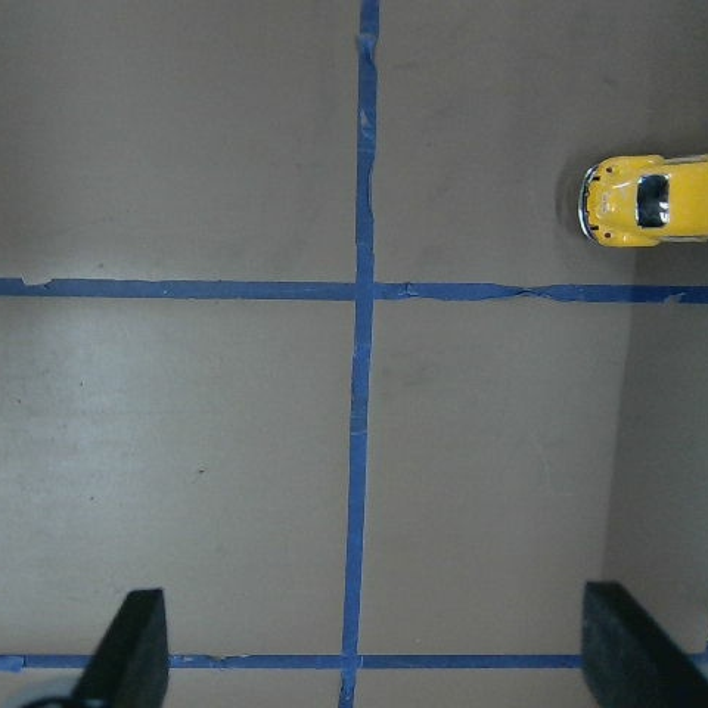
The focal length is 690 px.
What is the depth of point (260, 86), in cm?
36.3
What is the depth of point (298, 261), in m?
0.385
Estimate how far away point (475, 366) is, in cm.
40.1
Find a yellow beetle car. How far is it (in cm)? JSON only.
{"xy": [648, 199], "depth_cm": 35.2}
